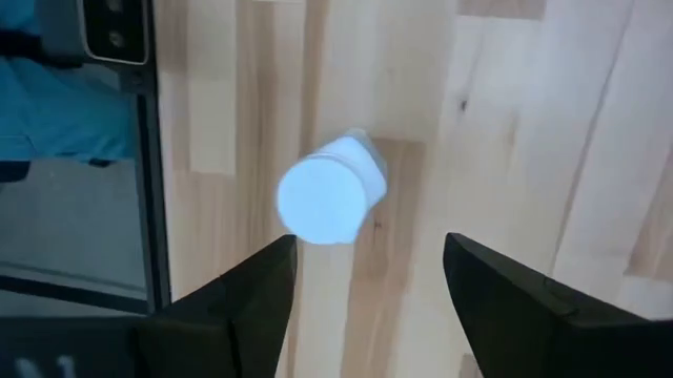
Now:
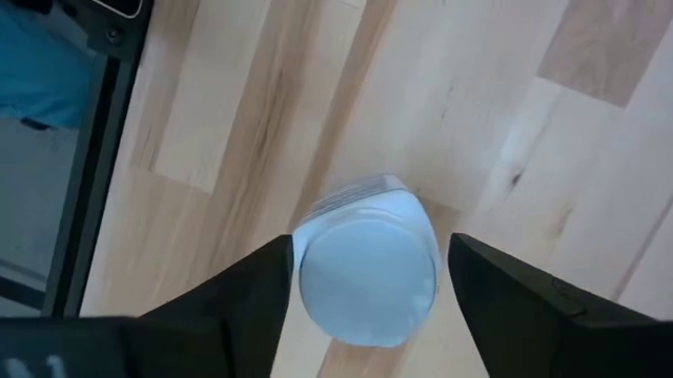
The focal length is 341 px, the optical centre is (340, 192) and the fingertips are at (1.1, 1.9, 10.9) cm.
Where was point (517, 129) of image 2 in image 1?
[454, 63]
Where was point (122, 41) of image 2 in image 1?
[142, 81]
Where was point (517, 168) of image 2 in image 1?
[463, 95]
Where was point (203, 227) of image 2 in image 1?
[236, 202]
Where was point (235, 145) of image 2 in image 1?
[241, 134]
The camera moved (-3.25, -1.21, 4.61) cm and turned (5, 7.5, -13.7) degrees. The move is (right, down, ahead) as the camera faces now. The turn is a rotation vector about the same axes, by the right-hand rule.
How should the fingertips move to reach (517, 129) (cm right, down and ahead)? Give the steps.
In image 1: (454, 63)
Lens distortion: small
Corrected for the turn = (454, 63) rotated by (-5, -7.5, 13.7) degrees = (426, 123)
Disparity in x = 426 - 517 = -91 px
Pixels from centre = 426 - 340 = 86 px
Depth = (focal length * move right - pixels from centre * move ahead) / disparity = (341 * (-3.25) - 86 * 4.61) / (-91) = (-1108.25 - 396.46) / (-91) = -1504.71 / (-91) = 16.5 cm
Right of the camera = (x - centre x) * depth / focal length = (517 - 340) * 16.5 / 341 = 8.6 cm
Down from the camera = (y - centre y) * depth / focal length = (129 - 192) * 16.5 / 341 = -3.0 cm
Offset = (right, down, depth) - fingertips = (8.6, -3.0, 16.5) - (1.1, 1.9, 10.9) = (7.5, -4.9, 5.6) cm
Between the fingers? no
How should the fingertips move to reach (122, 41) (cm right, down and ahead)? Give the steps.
In image 1: (142, 81)
Lens distortion: small
Corrected for the turn = (142, 81) rotated by (-5, -7.5, 13.7) degrees = (117, 54)
Disparity in y = 54 - 41 = 13 px
Pixels from centre = 54 - 192 = -138 px
Depth = (focal length * move down - pixels from centre * move ahead) / disparity = (341 * (-1.21) - (-138) * 4.61) / 13 = (-412.61 - (-636.18)) / 13 = 223.57 / 13 = 17.2 cm
Right of the camera ~ -11.2 cm
Down from the camera ~ -7.7 cm
Offset = (right, down, depth) - fingertips = (-11.2, -7.7, 17.2) - (1.1, 1.9, 10.9) = (-12.3, -9.6, 6.3) cm
Between the fingers? no
